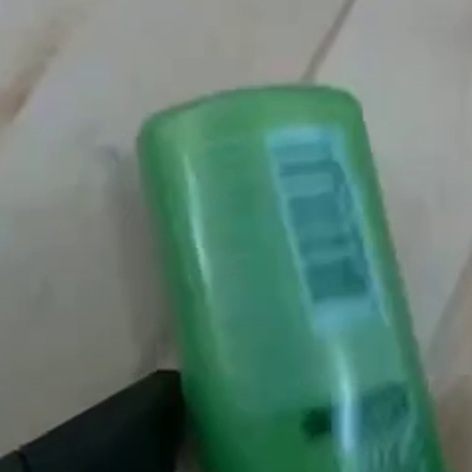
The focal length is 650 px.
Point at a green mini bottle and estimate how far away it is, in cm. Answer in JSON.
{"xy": [306, 387], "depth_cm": 9.1}
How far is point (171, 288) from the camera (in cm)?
9.9
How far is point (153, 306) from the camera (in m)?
0.12
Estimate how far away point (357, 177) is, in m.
0.10
